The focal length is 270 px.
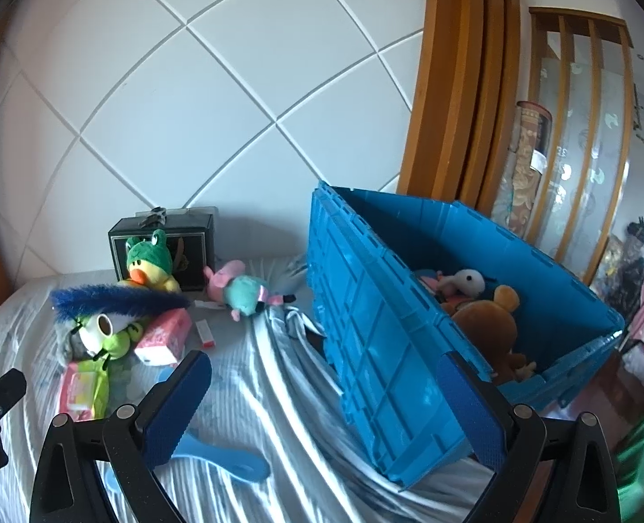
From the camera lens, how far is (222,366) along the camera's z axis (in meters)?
0.468

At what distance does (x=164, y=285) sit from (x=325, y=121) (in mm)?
622

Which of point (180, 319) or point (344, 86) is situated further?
point (344, 86)

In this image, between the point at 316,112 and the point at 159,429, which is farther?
the point at 316,112

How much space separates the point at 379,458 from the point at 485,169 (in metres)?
1.068

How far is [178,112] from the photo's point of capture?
1.885 ft

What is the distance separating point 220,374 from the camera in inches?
17.75

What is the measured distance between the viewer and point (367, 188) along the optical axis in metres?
0.903

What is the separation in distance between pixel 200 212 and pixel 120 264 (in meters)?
0.265

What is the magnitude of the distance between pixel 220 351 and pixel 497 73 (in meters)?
1.244

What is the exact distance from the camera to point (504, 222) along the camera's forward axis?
101.5 centimetres

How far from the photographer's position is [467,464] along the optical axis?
0.312 m

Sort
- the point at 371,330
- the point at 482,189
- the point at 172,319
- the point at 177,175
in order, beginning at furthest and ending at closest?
the point at 482,189, the point at 177,175, the point at 172,319, the point at 371,330

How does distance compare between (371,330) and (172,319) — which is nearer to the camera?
(371,330)

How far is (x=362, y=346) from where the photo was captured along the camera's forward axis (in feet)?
0.929

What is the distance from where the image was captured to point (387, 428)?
0.225 meters

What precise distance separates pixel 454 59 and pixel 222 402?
1122mm

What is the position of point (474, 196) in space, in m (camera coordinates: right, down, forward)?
(0.582, -0.256, 0.913)

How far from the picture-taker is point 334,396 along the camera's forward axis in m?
0.429

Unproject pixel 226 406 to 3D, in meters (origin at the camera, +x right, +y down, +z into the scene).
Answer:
(-0.161, 0.240, 0.392)

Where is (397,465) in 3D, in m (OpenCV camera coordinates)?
(0.074, 0.198, 0.205)

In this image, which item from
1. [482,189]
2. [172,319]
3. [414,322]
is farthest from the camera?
[482,189]

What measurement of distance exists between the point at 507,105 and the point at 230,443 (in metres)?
1.316
